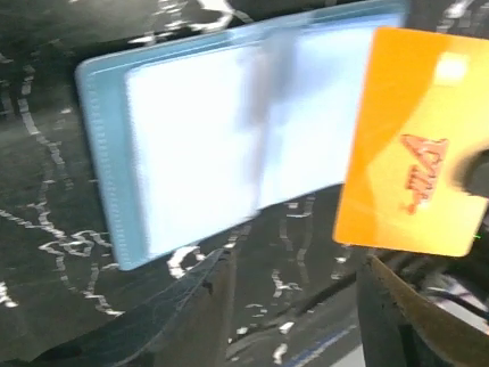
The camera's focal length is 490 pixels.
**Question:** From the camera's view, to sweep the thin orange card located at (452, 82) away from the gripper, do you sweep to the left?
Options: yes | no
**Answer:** no

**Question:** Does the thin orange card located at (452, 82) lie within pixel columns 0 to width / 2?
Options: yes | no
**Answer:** no

